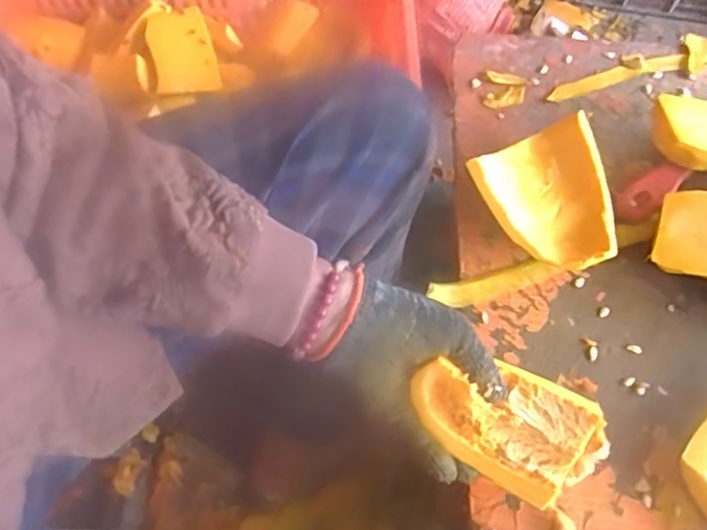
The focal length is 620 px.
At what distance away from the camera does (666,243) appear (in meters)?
0.53

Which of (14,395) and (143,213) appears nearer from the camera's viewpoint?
(14,395)

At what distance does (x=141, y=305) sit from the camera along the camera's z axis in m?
0.36

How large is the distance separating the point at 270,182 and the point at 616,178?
35.6 centimetres

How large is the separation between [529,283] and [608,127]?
0.666ft

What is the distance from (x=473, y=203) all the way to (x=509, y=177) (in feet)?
0.13

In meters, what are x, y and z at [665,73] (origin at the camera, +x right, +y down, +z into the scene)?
(0.333, -0.205, 0.650)

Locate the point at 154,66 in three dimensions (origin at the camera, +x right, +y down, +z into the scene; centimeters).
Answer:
(-23.0, -23.1, 70.5)

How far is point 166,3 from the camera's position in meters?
0.74

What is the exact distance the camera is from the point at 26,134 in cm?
30.6

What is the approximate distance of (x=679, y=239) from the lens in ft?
1.73

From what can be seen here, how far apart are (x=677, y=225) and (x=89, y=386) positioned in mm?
480

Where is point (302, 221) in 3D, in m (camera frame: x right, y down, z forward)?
(-0.035, -0.031, 0.427)

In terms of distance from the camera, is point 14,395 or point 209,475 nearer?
point 14,395

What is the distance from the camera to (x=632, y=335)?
1.720 feet

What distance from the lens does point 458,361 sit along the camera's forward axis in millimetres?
412

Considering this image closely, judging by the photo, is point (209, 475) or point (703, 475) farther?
point (209, 475)

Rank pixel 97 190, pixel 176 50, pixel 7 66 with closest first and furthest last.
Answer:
pixel 7 66 → pixel 97 190 → pixel 176 50

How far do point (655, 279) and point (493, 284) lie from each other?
14.7cm

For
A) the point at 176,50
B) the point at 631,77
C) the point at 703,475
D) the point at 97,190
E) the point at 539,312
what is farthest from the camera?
the point at 176,50

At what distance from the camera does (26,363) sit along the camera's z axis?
277 mm

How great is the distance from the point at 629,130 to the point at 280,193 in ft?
1.28

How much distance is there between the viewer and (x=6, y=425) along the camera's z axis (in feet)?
0.85
